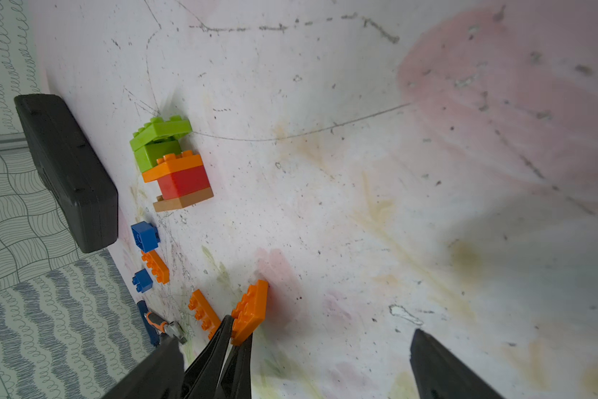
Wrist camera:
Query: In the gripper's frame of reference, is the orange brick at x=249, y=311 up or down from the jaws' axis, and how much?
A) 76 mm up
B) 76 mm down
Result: B
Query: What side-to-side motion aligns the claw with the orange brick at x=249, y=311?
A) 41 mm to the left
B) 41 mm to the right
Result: A
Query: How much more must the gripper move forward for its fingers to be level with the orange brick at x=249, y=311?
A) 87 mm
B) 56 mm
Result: A
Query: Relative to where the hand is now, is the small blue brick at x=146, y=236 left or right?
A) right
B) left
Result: B
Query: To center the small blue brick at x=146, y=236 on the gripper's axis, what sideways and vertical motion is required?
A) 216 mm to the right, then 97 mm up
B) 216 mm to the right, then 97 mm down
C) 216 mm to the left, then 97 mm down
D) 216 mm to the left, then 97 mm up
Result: C
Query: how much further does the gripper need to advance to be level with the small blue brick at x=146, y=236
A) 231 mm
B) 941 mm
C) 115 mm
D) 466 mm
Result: A
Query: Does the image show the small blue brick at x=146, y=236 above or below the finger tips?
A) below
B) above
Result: B
